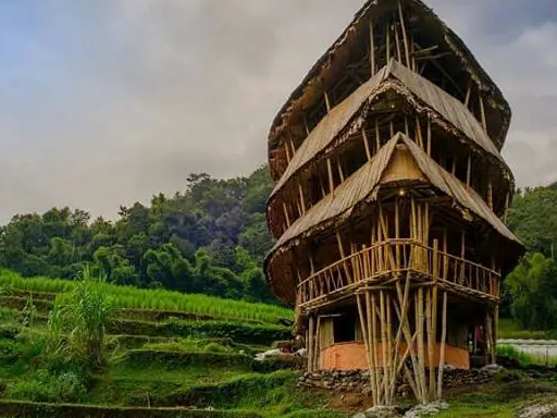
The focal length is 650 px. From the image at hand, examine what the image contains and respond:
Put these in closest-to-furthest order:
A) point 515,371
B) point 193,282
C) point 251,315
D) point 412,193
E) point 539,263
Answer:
point 412,193 < point 515,371 < point 251,315 < point 539,263 < point 193,282

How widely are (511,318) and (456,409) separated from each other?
32170 millimetres

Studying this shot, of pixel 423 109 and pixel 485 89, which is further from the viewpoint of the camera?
pixel 485 89

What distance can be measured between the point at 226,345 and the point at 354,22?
10.8m

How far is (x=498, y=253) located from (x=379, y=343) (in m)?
4.94

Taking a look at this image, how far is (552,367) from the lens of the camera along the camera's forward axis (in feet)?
65.4

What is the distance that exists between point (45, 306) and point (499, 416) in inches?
700

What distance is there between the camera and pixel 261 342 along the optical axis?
24051 millimetres

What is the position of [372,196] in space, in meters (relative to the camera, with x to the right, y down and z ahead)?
(1.83, -0.24, 13.24)

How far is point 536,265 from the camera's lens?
115ft

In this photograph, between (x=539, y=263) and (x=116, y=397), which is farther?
(x=539, y=263)

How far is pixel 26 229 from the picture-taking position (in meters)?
51.3

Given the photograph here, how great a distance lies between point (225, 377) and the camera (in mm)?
16635

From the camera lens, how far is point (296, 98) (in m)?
19.6

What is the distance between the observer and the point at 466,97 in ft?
61.9

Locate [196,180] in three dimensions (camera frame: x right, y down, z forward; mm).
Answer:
(-9375, -3276, 73738)

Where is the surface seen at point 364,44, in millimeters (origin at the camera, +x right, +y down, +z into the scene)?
(2266, -4406, 18180)

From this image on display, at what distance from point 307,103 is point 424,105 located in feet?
18.2

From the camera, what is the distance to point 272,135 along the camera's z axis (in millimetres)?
21473

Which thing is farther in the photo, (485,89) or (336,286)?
(485,89)

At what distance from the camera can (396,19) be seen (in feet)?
56.5

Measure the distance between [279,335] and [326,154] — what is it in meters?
10.1

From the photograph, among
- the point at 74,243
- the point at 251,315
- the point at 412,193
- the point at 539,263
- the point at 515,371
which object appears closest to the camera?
the point at 412,193
